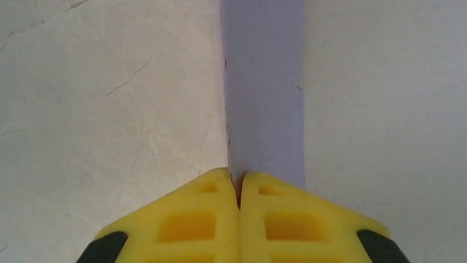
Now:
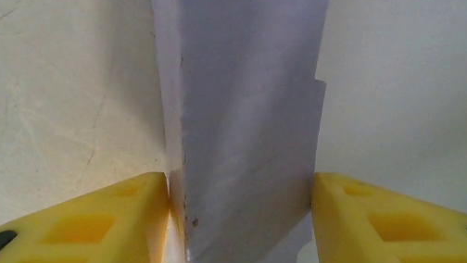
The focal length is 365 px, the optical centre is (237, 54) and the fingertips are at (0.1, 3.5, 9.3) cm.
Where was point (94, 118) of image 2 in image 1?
[201, 143]
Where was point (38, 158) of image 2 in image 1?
[161, 174]
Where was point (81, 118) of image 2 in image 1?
[191, 143]
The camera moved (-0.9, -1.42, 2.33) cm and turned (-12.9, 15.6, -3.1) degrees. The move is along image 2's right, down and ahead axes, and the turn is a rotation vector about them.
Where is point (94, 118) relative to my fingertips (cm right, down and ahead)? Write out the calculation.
In image 1: (201, 143)
Lens distortion: small
Without the rotation = (201, 143) rotated by (12.9, -15.6, 3.1) degrees = (95, 57)
Shift in y = 57 − 118 = -61 px
Pixels from centre = 57 − 54 = 3 px
Depth = (focal length × move down − pixels from centre × move ahead) ÷ shift = (365 × (-1.42) − 3 × 2.33) ÷ (-61) = (-518.3 − 6.99) ÷ (-61) = -525.29 ÷ (-61) = 8.6 cm
Right of the camera = (x − centre x) × depth ÷ focal length = (94 − 237) × 8.6 ÷ 365 = -3.4 cm
Down from the camera = (y − centre y) × depth ÷ focal length = (118 − 54) × 8.6 ÷ 365 = 1.5 cm
From the fingertips = (right, down, depth) − fingertips = (-3.4, 1.5, 8.6) − (0.1, 3.5, 9.3) = (-3.5, -2.0, -0.7) cm
If I closed now, would that point be between the fingertips? no
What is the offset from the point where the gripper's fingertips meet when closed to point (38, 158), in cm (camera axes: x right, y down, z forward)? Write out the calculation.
In image 1: (161, 174)
Lens distortion: small
Without the rotation = (161, 174) rotated by (12.9, -15.6, 3.1) degrees = (50, 88)
Shift in y = 88 − 158 = -70 px
Pixels from centre = 88 − 54 = 34 px
Depth = (focal length × move down − pixels from centre × move ahead) ÷ shift = (365 × (-1.42) − 34 × 2.33) ÷ (-70) = (-518.3 − 79.22) ÷ (-70) = -597.52 ÷ (-70) = 8.5 cm
Right of the camera = (x − centre x) × depth ÷ focal length = (38 − 237) × 8.5 ÷ 365 = -4.6 cm
Down from the camera = (y − centre y) × depth ÷ focal length = (158 − 54) × 8.5 ÷ 365 = 2.4 cm
From the fingertips = (right, down, depth) − fingertips = (-4.6, 2.4, 8.5) − (0.1, 3.5, 9.3) = (-4.7, -1.1, -0.8) cm
If I closed now, would that point be between the fingertips? maybe
